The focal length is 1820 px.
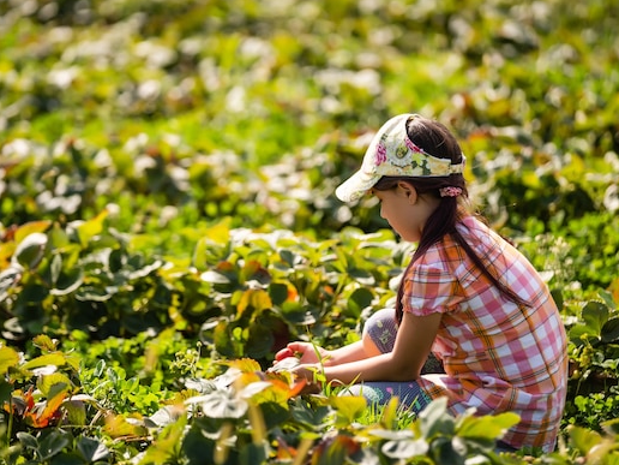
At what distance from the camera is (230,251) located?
694cm

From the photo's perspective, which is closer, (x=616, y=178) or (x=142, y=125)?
(x=616, y=178)

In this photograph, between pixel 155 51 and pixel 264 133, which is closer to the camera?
pixel 264 133

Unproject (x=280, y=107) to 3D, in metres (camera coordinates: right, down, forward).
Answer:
(-0.20, -0.83, 12.10)

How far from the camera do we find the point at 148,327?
6.95 m

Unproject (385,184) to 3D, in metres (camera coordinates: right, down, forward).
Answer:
(0.21, -0.13, 4.91)

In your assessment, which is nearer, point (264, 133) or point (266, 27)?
point (264, 133)

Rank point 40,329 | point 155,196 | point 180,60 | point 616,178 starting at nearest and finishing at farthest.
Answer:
point 40,329
point 616,178
point 155,196
point 180,60

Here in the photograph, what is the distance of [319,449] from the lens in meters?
4.06

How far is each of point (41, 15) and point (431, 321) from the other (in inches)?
502

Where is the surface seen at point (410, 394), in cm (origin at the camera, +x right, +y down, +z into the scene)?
(28, 45, 502)

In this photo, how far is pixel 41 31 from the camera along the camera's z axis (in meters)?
16.2

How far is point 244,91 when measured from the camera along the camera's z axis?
12888 millimetres

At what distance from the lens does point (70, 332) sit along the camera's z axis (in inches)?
274

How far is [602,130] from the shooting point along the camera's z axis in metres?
9.75

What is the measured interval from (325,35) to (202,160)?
16.9ft

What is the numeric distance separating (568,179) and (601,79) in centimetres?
318

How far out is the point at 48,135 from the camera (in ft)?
39.3

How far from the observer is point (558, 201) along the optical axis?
8.29m

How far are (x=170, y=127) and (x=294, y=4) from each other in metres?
4.94

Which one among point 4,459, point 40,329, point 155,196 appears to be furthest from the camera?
point 155,196

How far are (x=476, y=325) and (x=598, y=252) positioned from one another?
9.38 feet

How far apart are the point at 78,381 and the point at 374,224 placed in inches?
136
